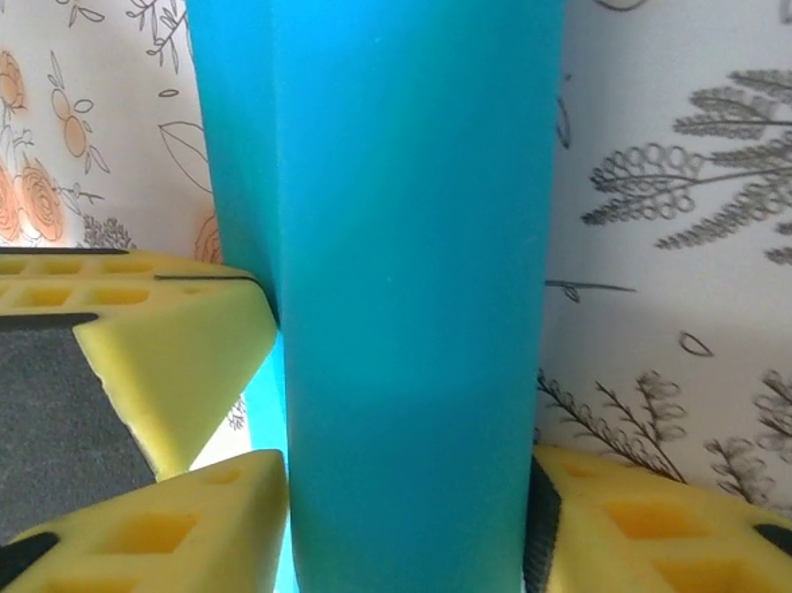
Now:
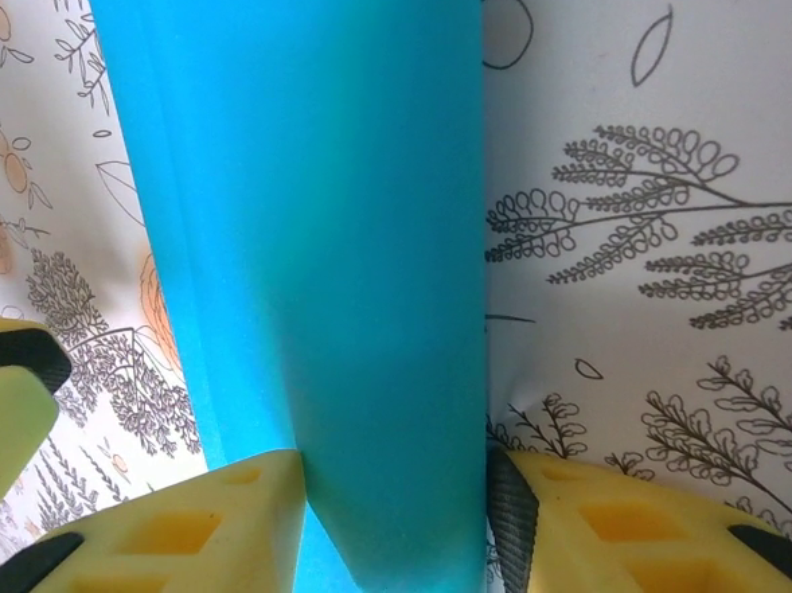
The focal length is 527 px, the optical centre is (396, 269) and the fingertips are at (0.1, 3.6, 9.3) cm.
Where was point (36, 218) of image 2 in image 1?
[92, 183]
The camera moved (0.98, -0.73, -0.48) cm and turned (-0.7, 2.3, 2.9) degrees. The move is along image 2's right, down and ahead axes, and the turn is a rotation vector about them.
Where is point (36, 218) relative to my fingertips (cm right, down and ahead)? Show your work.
In image 1: (92, 183)
Lens distortion: small
Corrected for the turn = (92, 183) rotated by (0.7, -2.3, -2.9) degrees = (58, 191)
Parallax in y = 191 − 218 = -27 px
Pixels from centre = 191 − 269 = -78 px
Depth = (focal length × move down − pixels from centre × move ahead) / parallax = (527 × (-0.73) − (-78) × (-0.48)) / (-27) = (-384.71 − 37.44) / (-27) = -422.15 / (-27) = 15.6 cm
Right of the camera = (x − centre x) × depth / focal length = (36 − 396) × 15.6 / 527 = -10.7 cm
Down from the camera = (y − centre y) × depth / focal length = (218 − 269) × 15.6 / 527 = -1.5 cm
Offset = (right, down, depth) − fingertips = (-10.7, -1.5, 15.6) − (0.1, 3.6, 9.3) = (-10.8, -5.1, 6.3) cm
Between the fingers? no
